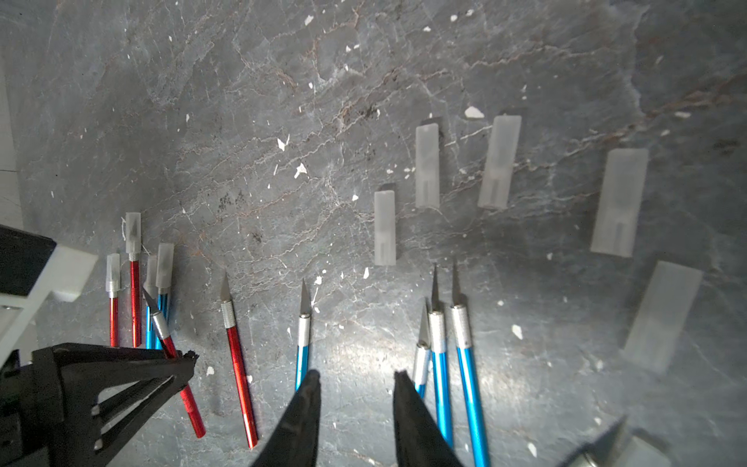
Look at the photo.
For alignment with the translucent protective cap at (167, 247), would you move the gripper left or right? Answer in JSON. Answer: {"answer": "left"}
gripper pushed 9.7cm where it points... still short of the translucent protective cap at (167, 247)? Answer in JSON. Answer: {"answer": true}
